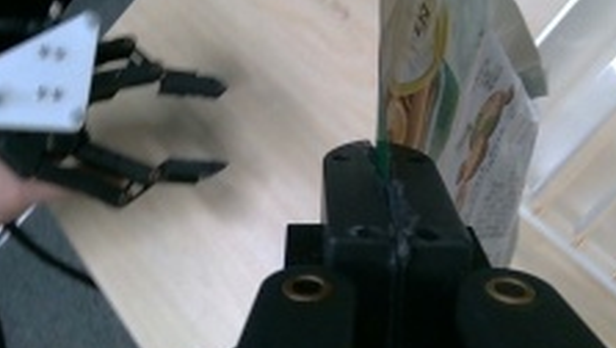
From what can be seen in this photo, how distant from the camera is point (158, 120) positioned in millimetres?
440

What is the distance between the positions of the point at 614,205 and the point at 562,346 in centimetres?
28.8

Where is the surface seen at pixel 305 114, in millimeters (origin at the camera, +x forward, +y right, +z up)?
(395, -2, 39)

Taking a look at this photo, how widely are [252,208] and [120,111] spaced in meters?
0.139

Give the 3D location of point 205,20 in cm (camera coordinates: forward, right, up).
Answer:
(43.8, -7.5, 11.3)

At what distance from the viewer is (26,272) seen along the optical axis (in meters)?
1.317

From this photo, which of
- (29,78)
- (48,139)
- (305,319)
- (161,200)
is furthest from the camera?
(161,200)

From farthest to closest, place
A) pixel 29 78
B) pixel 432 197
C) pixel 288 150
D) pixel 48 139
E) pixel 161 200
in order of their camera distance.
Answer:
pixel 161 200
pixel 288 150
pixel 48 139
pixel 29 78
pixel 432 197

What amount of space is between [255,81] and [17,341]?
3.732 feet

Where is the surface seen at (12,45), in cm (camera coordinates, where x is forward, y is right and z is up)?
(28.7, -14.3, 6.2)

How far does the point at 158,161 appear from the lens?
0.435 meters

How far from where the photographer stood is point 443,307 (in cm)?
8.0

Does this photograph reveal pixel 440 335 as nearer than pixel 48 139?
Yes

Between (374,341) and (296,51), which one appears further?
(296,51)

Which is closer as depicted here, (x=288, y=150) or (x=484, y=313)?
(x=484, y=313)

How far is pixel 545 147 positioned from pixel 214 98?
20.5 cm

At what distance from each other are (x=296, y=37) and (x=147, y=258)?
0.611ft

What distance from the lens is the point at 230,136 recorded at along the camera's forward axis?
415 mm

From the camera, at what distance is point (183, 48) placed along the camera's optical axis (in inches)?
17.38

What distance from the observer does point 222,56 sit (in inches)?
16.83

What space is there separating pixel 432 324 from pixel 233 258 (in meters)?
0.328

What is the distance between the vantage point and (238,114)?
0.415 m

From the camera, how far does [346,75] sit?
1.270 ft
